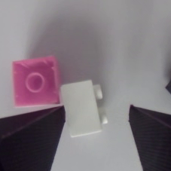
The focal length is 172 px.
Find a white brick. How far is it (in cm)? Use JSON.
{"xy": [83, 108], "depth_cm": 9.8}
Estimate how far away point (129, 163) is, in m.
0.120
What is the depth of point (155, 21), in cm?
14.6
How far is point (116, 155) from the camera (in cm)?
12.1
